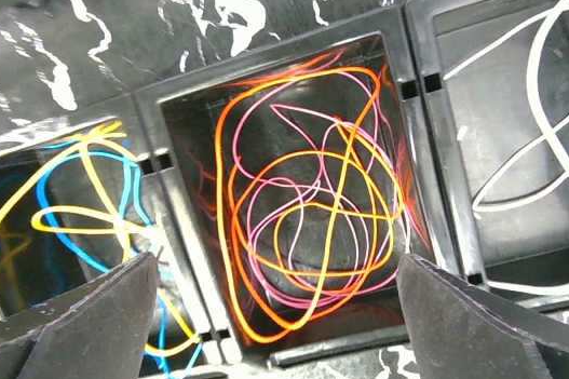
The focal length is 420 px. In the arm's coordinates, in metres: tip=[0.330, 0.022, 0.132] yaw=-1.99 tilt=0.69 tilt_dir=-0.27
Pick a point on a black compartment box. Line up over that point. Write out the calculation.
Black compartment box: pixel (183, 107)
Spot straight below the gripper: (302, 203)
Offset right in the image ≈ -0.052 m
Offset up in the image ≈ 0.058 m
Image right, in the arm's axes = (cos(yaw), sin(yaw)) = (cos(-1.99), sin(-1.99)) = (-0.407, -0.913)
Image up, in the arm's axes = (-sin(yaw), cos(yaw)) = (0.913, -0.407)
Move = offset right × image right + offset up × image up = -0.052 × (-0.407, -0.913) + 0.058 × (0.913, -0.407) = (0.074, 0.024) m
New position = tip + move = (0.330, 0.022) + (0.074, 0.024) = (0.404, 0.046) m
Length of the move = √(0.074² + 0.024²) = 0.078 m
Lined up before moving (within 0.02 m)? 0.078 ≥ 0.02, so no
